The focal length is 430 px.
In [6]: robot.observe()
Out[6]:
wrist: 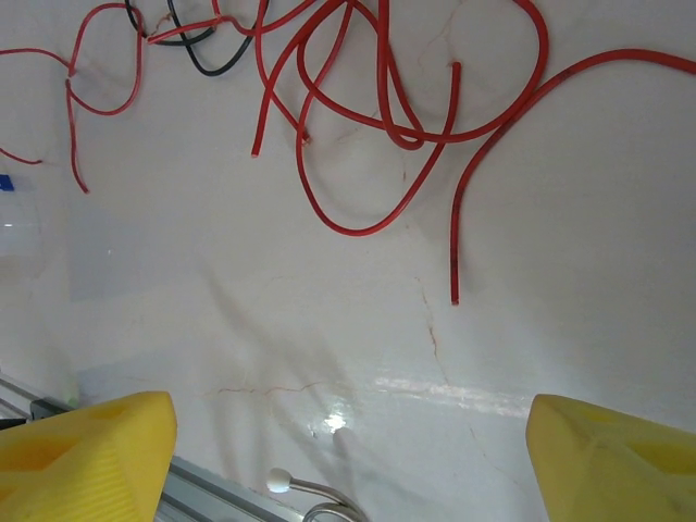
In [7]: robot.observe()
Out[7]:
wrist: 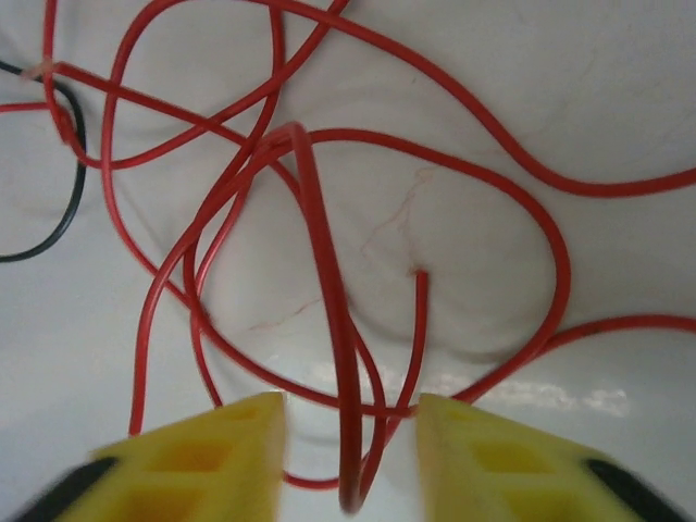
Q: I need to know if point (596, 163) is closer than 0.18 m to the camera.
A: yes
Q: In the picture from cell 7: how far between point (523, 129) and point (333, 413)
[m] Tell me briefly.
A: About 0.105 m apart.
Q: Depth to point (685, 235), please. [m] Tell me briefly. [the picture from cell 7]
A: 0.092 m or so.
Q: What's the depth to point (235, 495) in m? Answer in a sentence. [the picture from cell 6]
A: The camera is 0.296 m from point (235, 495).
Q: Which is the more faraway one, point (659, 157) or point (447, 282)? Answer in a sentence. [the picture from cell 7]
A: Point (447, 282) sits farther back.
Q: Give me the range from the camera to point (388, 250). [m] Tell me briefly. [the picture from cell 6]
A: 0.205 m, roughly.
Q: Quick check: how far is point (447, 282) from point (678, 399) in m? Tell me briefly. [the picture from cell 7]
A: Roughly 0.060 m in a straight line.
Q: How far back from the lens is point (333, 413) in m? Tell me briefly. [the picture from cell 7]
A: Roughly 0.145 m.
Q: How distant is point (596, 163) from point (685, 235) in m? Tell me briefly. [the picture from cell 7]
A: roughly 0.024 m
